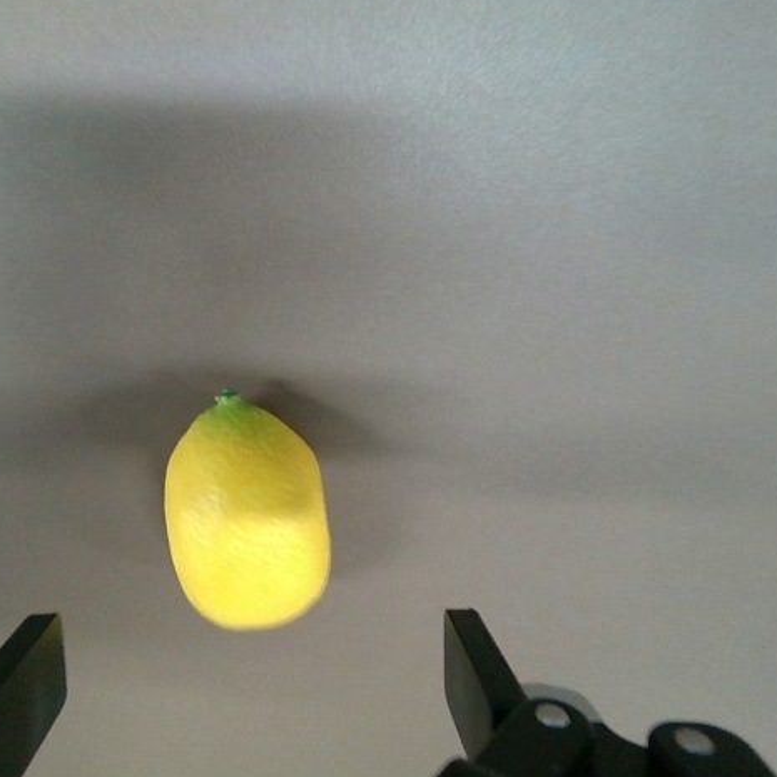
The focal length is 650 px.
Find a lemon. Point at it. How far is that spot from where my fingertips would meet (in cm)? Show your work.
Where the fingertips would meet: pixel (255, 619), depth ~ 16.4 cm
Lemon: pixel (244, 488), depth ~ 21.5 cm
Ahead = object depth - fingertip depth = 21.5 - 16.4 = 5.1 cm
Right of the fingertips ~ -0.7 cm
Down from the fingertips ~ -2.5 cm
Total distance = sqrt(ahead**2 + right**2 + down**2) = sqrt(5.1**2 + (-0.7)**2 + (-2.5)**2) = 5.7 cm
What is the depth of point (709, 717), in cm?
31.3
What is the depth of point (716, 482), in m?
0.264
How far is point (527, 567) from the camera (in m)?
0.284
